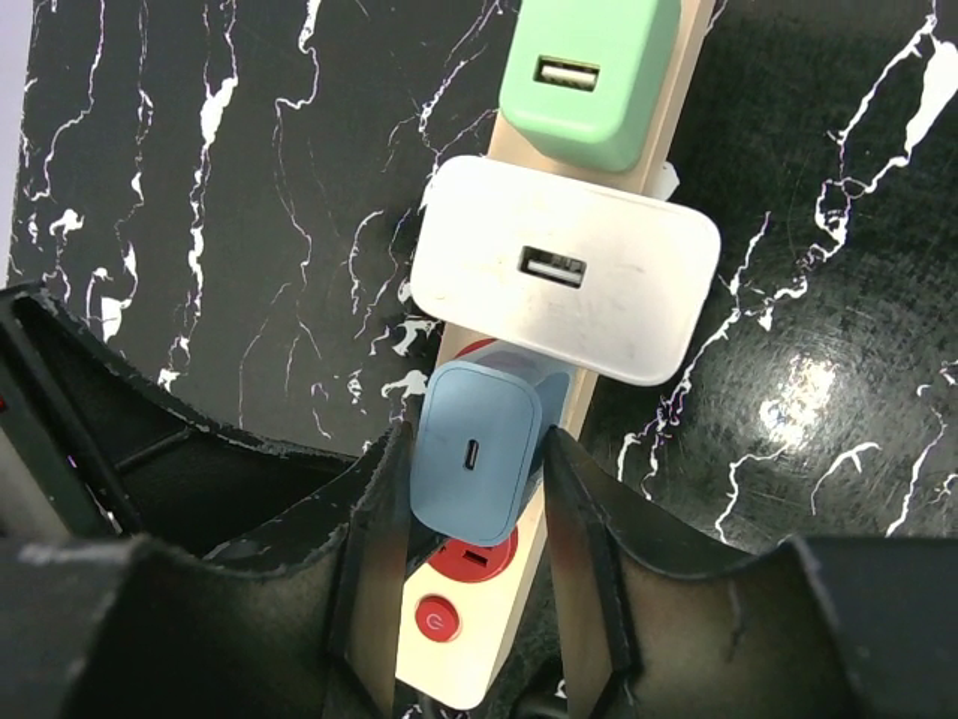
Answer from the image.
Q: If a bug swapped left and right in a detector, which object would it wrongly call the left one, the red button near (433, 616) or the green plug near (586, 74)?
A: the green plug
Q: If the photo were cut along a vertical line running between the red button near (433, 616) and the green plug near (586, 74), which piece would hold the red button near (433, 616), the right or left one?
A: left
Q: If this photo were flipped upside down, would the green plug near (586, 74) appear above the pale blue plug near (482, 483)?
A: no
